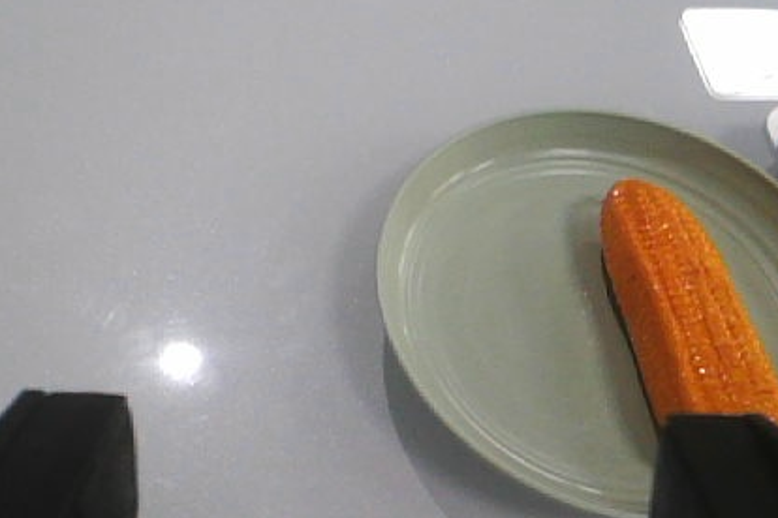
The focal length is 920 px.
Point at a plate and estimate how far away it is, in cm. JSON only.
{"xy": [506, 338], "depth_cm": 37.4}
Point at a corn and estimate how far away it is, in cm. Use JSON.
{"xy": [701, 359], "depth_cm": 33.3}
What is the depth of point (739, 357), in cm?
33.3
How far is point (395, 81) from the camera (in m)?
0.475
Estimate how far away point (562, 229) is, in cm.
41.2
